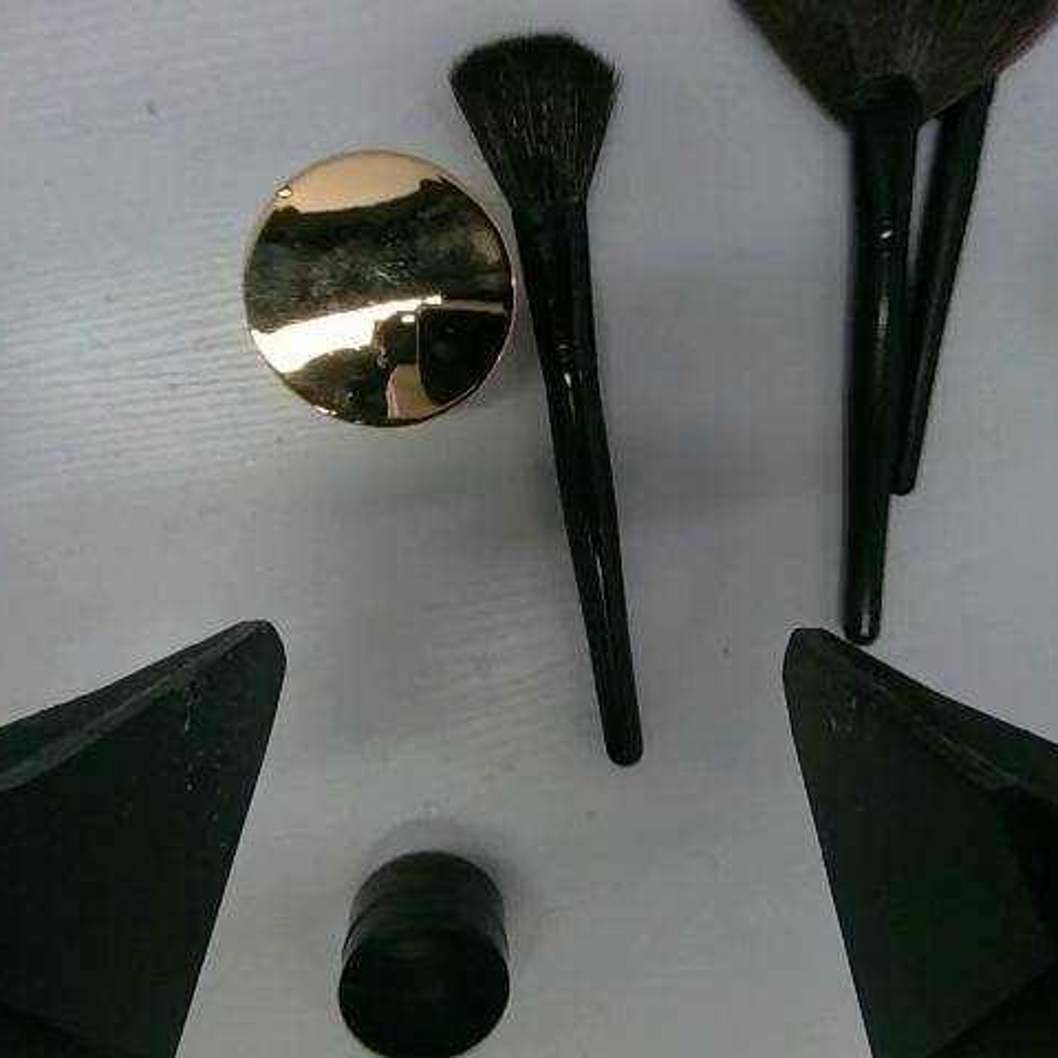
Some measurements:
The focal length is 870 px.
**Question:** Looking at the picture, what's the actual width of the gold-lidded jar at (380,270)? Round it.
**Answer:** 6 cm

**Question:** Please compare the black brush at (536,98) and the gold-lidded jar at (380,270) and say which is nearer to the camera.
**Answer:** The gold-lidded jar

